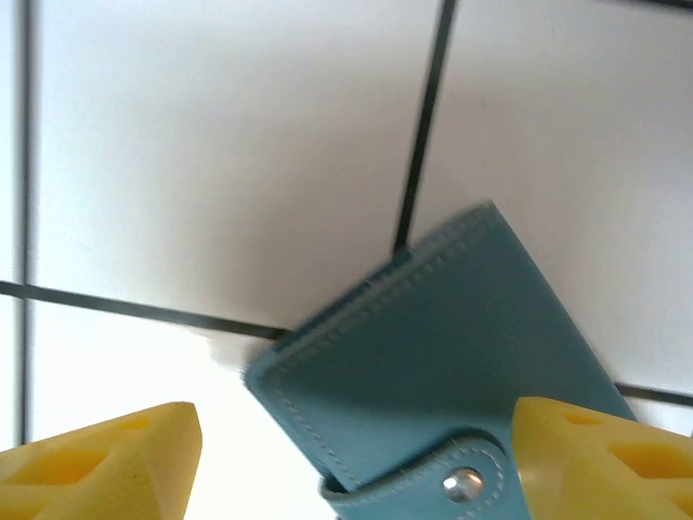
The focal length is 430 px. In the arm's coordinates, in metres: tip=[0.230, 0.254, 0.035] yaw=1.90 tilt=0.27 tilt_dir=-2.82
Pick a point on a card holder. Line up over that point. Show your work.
Card holder: at (455, 359)
Spot straight below the gripper: (354, 383)
Error right in the image: about 0.027 m
Error up in the image: about 0.007 m
Image right, in the arm's axes = (cos(yaw), sin(yaw)) = (cos(1.90), sin(1.90)) = (-0.323, 0.946)
Image up, in the arm's axes = (-sin(yaw), cos(yaw)) = (-0.946, -0.323)
Move = error right * image right + error up * image up = 0.027 * (-0.323, 0.946) + 0.007 * (-0.946, -0.323) = (-0.015, 0.023) m
Target = tip + move = (0.230, 0.254) + (-0.015, 0.023) = (0.215, 0.277) m
Distance to move = sqrt((-0.015)^2 + 0.023^2) = 0.027 m
Lined up before moving (within 0.02 m)? 0.027 >= 0.02, so no
